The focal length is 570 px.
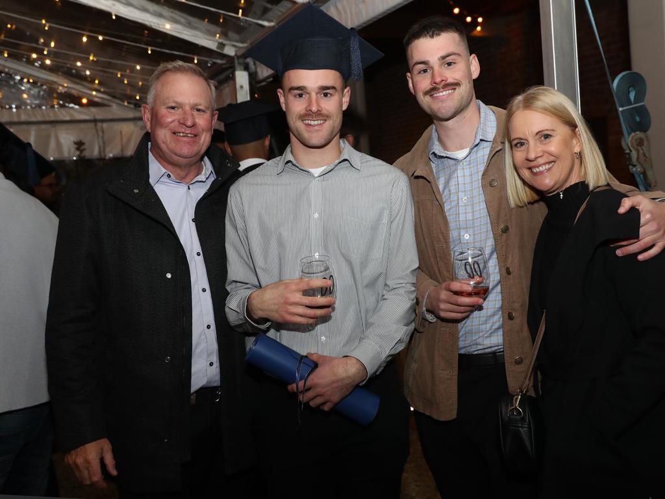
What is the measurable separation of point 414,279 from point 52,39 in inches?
254

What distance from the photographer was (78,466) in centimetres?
199

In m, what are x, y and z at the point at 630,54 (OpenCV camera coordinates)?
(1.35, -0.88, 2.59)

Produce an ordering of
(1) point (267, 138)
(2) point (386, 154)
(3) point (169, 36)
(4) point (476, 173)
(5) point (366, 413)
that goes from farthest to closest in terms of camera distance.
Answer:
(2) point (386, 154) → (3) point (169, 36) → (1) point (267, 138) → (4) point (476, 173) → (5) point (366, 413)

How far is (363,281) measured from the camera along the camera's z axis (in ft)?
6.39

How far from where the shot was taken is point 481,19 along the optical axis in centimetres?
865

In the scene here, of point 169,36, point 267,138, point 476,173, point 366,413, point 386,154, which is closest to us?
point 366,413

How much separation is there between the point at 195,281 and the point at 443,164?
41.9 inches

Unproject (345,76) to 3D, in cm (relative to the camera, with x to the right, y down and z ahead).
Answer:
(5, -62, 208)

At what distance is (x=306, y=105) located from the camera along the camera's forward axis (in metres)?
1.96

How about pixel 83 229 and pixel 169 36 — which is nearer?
pixel 83 229

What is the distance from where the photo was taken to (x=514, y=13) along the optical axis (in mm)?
8414

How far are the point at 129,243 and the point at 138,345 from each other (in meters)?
0.36

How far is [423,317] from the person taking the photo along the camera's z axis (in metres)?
2.19

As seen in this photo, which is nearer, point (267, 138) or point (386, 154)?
point (267, 138)

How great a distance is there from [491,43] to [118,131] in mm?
6016

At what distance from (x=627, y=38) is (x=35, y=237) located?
4.16m

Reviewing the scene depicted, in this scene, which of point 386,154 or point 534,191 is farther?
point 386,154

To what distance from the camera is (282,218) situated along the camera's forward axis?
198 centimetres

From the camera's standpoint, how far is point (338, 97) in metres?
1.98

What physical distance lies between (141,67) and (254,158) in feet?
12.9

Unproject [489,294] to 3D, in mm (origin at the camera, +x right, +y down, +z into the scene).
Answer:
(584, 167, 2129)

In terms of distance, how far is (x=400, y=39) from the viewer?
377 inches
